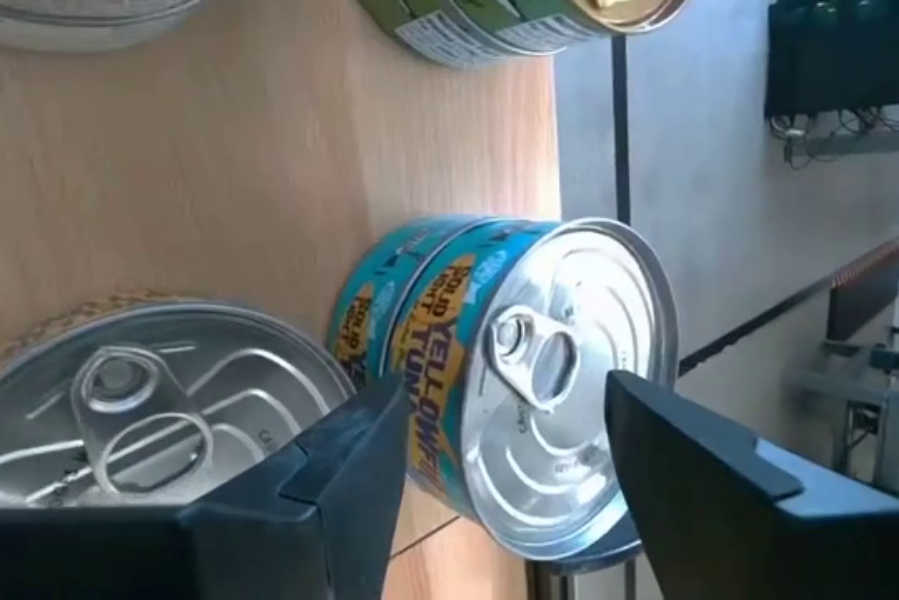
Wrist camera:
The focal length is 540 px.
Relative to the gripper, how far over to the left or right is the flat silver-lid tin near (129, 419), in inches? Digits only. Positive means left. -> 2.9
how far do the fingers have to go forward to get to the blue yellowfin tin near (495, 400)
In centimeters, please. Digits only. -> 0.8
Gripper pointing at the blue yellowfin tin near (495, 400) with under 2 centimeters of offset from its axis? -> yep
